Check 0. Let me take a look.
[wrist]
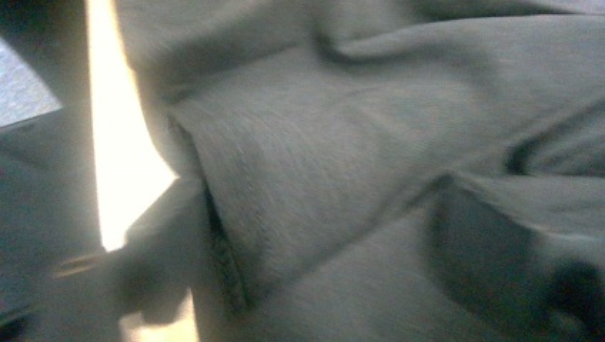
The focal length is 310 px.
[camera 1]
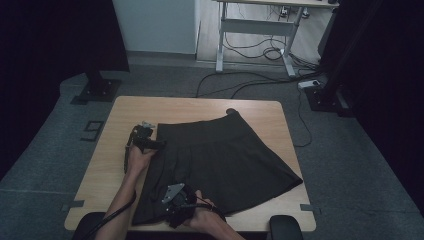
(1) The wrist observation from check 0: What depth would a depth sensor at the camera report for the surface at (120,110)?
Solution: Approx. 4.2 inches
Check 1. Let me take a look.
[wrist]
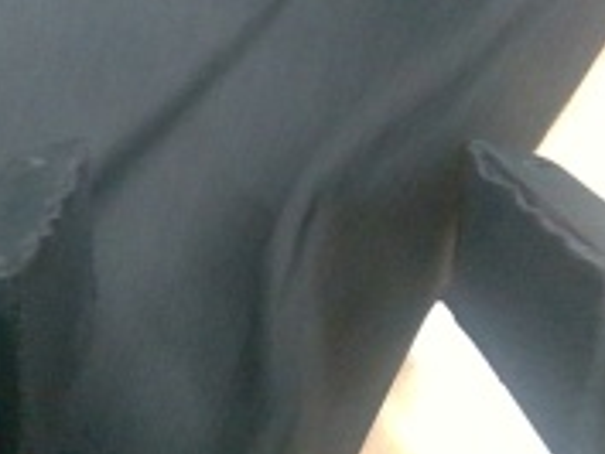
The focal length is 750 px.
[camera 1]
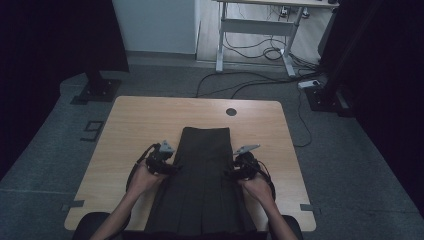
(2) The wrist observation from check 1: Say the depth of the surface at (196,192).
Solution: Approx. 6.5 inches
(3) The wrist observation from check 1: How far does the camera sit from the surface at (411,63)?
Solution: Approx. 6.5 inches
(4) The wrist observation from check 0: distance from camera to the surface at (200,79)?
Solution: Approx. 4.9 inches
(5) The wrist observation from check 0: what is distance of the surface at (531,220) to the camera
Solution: Approx. 2.6 inches
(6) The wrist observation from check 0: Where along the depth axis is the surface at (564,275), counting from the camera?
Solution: Approx. 2.4 inches
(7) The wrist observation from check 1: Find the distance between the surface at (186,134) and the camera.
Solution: Approx. 6.6 inches
